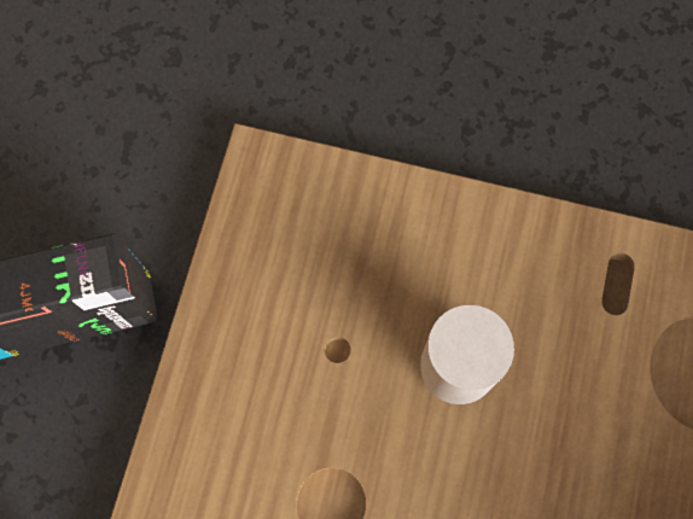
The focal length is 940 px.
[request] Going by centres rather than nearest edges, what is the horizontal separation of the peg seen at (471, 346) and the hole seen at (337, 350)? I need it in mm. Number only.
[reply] 41
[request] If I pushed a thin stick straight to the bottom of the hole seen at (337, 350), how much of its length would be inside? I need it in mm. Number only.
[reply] 5
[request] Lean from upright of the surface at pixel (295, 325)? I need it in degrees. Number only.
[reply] 90
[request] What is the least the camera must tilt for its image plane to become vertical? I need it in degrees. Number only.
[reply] 75
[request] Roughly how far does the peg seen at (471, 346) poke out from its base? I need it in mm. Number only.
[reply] 36
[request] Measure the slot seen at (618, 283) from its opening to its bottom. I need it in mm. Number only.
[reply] 9
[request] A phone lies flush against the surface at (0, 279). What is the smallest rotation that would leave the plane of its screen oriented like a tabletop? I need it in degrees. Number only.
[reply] 0
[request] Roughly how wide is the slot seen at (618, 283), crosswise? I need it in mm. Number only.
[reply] 9
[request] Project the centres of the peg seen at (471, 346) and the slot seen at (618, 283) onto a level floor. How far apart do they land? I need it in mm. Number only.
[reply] 62
